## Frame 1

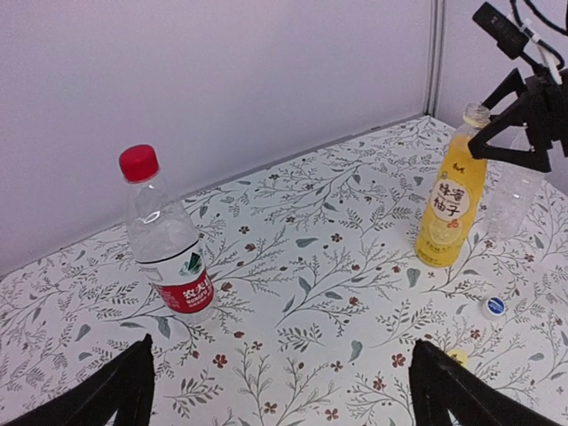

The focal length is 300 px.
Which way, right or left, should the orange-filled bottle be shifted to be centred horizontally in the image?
left
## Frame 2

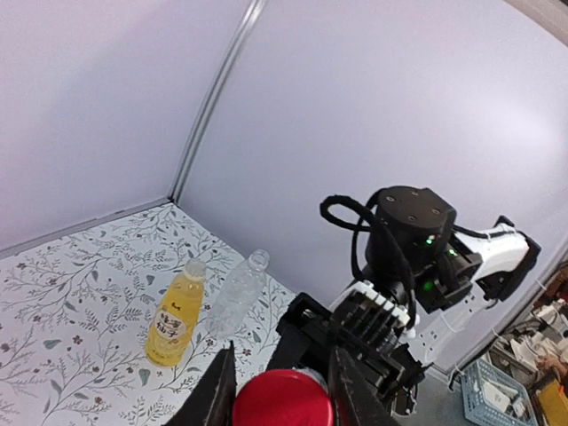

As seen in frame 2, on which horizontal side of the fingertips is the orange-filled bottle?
left
